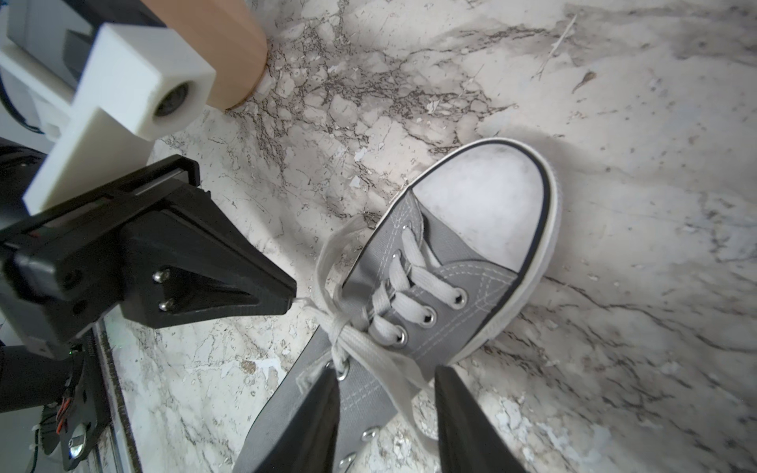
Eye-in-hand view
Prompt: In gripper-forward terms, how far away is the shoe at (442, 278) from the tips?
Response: About 0.041 m

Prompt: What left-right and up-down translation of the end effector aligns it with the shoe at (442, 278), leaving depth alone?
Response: 0.029 m right and 0.015 m up

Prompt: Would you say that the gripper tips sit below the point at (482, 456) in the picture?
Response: No

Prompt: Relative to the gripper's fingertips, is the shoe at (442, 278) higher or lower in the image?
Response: Higher

